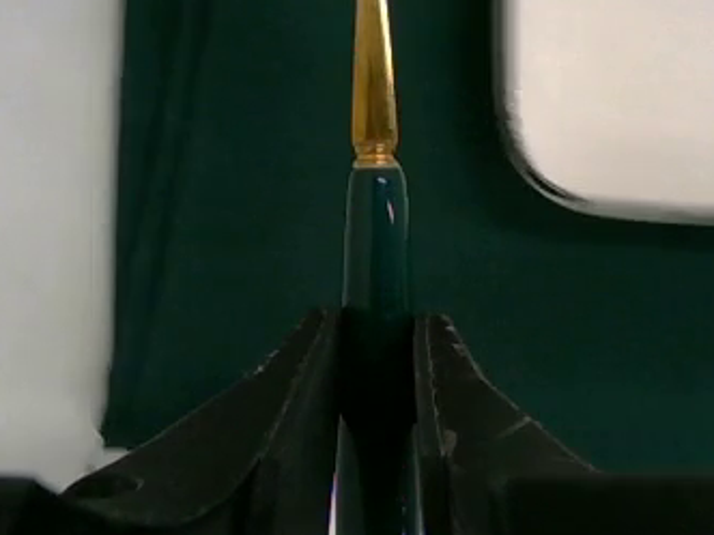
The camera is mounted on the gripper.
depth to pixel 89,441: 232mm
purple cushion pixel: not in frame
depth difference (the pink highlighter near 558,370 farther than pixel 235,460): pink highlighter not visible
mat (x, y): 250,138
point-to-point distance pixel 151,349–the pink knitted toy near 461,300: pink knitted toy not visible
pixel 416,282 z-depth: 235mm
